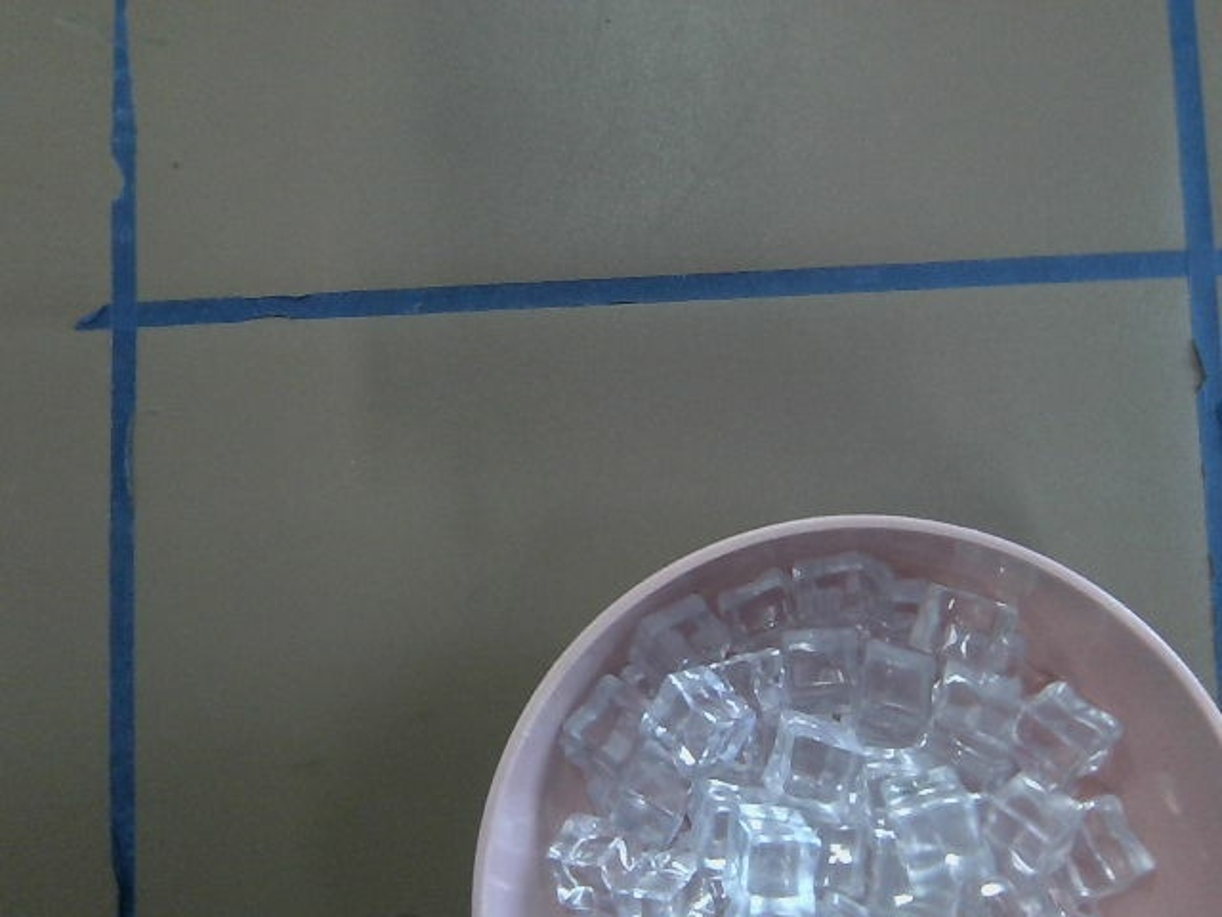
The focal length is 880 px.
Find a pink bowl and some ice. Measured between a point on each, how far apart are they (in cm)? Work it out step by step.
Pink bowl: pixel (1089, 639), depth: about 24.6 cm
Ice: pixel (898, 673), depth: about 26.6 cm
Gap across the image: about 4.9 cm
Depth gap = 26.6 - 24.6 = 2.0 cm
Distance = sqrt(gap across the image^2 + depth gap^2) = sqrt(4.9^2 + 2.0^2) = 5.3 cm
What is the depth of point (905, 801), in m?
0.26
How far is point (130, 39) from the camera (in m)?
0.35
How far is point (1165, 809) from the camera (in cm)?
25.0
